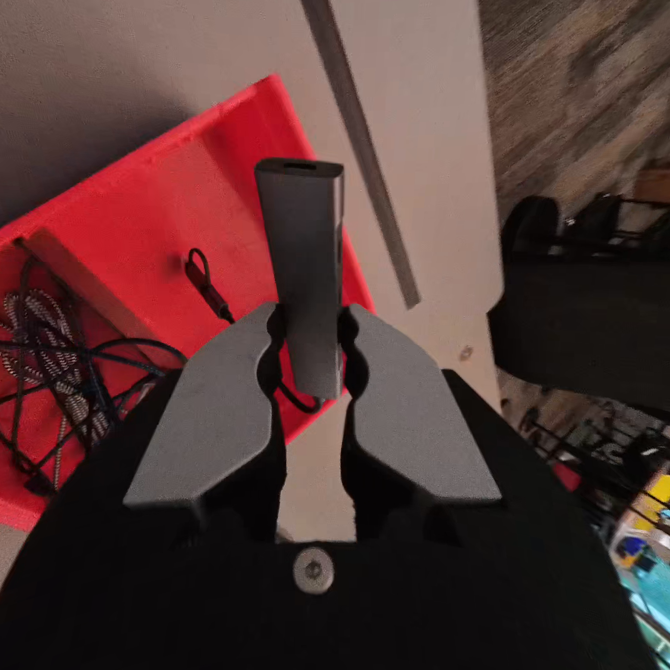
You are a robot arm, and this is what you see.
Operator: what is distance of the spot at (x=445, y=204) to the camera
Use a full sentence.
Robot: The distance between the lens and the spot at (x=445, y=204) is 41.4 cm.
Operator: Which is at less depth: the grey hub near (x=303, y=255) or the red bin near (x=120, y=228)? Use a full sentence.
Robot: The grey hub near (x=303, y=255) and the red bin near (x=120, y=228) differ in depth, and the closer of them is the grey hub.
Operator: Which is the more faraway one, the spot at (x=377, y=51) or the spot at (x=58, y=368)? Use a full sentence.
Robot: Of the two, the spot at (x=377, y=51) and the spot at (x=58, y=368), the farther is the spot at (x=377, y=51).
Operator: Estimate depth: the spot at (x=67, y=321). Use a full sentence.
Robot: The camera is separated from the spot at (x=67, y=321) by 23.5 cm.
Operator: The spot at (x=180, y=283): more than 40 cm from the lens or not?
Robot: no
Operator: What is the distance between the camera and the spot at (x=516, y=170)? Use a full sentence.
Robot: The spot at (x=516, y=170) appears at a camera distance of 158.3 cm.
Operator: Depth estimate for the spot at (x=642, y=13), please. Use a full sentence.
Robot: Relative to the camera, the spot at (x=642, y=13) sits at a depth of 164.9 cm.
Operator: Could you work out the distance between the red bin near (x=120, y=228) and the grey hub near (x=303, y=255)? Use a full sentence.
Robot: The red bin near (x=120, y=228) and the grey hub near (x=303, y=255) are 19.8 cm apart.
